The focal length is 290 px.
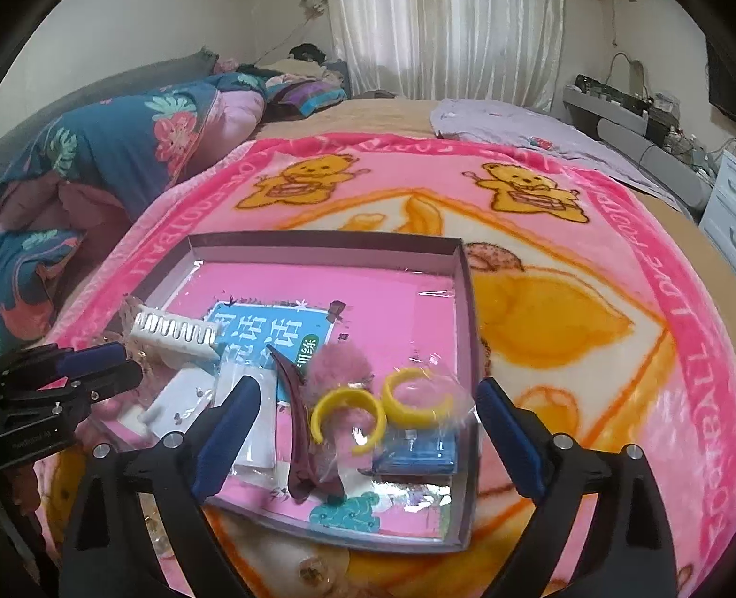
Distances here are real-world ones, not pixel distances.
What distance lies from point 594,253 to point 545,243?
73 millimetres

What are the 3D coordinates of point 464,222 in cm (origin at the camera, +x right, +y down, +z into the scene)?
(11.6, -9.3, 32.4)

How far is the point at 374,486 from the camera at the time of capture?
0.135 m

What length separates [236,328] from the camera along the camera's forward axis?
0.222 meters

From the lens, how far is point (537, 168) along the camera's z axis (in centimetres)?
46.5

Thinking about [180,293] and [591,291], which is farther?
[180,293]

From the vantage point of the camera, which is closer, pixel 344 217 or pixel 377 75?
pixel 344 217

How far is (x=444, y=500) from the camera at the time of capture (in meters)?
0.125

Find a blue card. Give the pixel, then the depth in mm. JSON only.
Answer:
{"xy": [417, 457], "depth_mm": 124}

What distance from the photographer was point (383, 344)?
20.7 centimetres

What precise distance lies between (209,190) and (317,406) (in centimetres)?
52.2

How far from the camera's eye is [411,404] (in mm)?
137

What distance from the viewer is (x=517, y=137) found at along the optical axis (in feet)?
1.946

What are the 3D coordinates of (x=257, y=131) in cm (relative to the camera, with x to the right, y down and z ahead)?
(-43.3, -65.9, 93.4)

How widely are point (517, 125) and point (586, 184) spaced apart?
0.524 m

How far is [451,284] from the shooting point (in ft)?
0.810

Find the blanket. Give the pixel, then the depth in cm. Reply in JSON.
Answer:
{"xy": [582, 323], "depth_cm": 20.3}

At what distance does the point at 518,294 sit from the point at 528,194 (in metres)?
0.244

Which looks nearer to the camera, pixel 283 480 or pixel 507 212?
pixel 283 480
